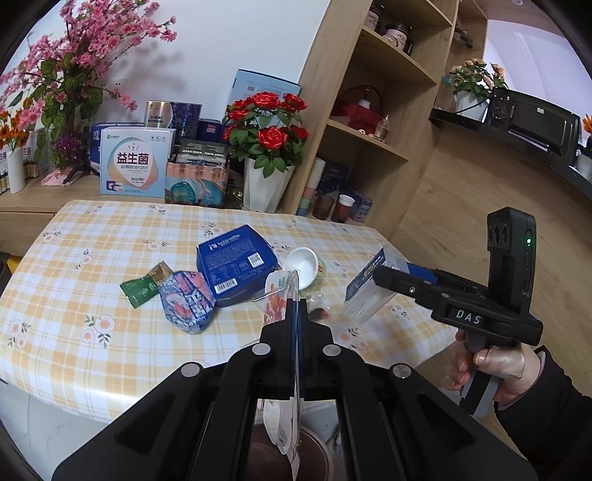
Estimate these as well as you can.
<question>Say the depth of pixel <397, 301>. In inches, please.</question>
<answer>22.0</answer>
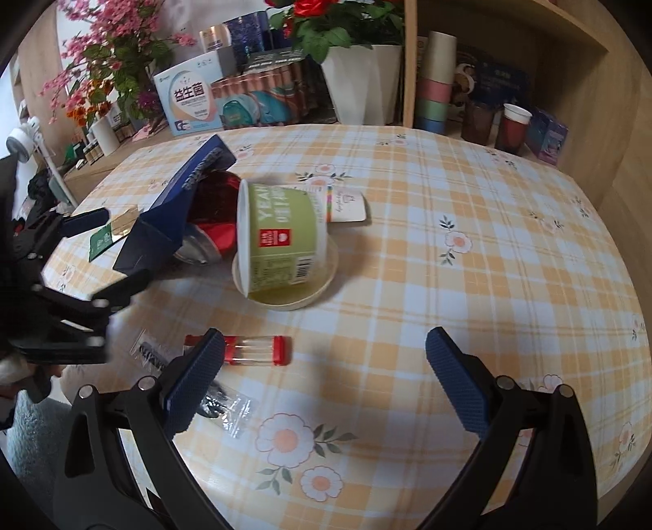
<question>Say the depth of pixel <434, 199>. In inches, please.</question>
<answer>10.8</answer>
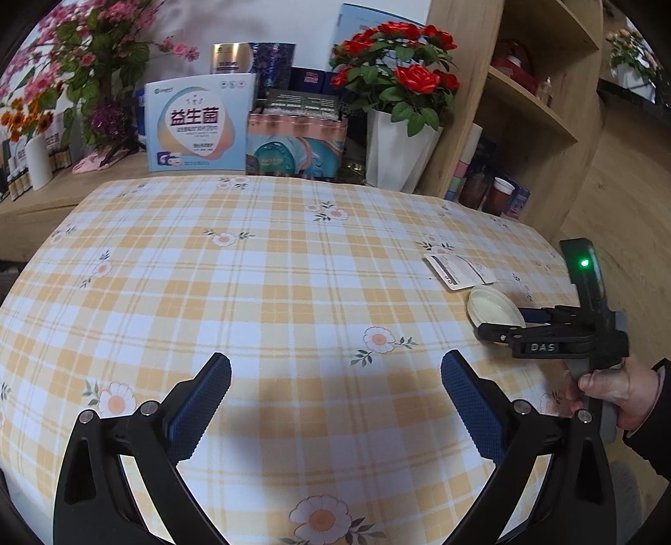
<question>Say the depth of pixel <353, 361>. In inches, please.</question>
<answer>8.5</answer>
